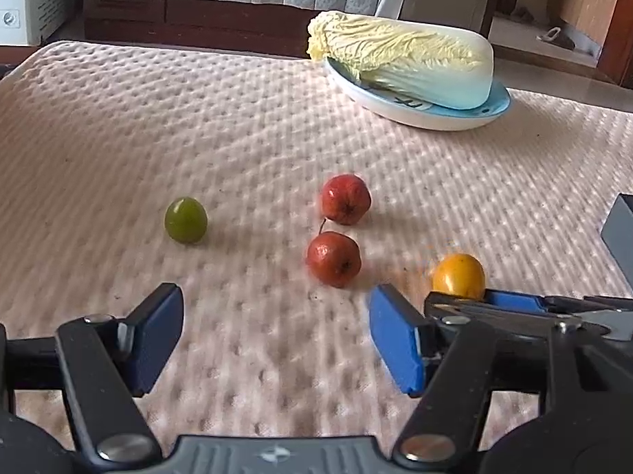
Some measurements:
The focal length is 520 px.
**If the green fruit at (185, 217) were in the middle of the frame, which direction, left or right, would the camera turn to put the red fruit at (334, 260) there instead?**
Right.

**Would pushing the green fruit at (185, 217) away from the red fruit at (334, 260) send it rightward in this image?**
No.

